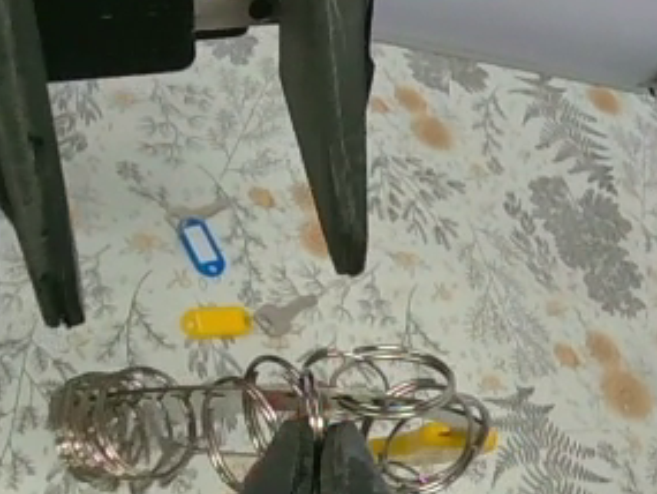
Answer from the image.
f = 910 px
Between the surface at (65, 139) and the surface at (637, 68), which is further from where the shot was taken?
The surface at (637, 68).
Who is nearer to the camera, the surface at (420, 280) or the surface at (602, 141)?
The surface at (420, 280).
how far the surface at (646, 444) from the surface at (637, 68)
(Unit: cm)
52cm.
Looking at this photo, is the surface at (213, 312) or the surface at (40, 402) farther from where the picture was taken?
The surface at (213, 312).
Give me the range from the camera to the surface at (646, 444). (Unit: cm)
67cm.
